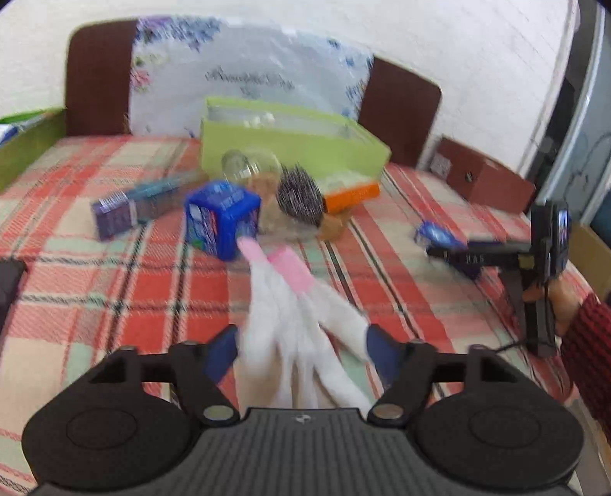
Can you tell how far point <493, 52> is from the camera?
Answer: Somewhere near 51.9 cm.
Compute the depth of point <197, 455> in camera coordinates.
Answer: 4.3 cm or so.
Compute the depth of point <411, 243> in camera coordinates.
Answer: Somewhere near 37.0 cm.
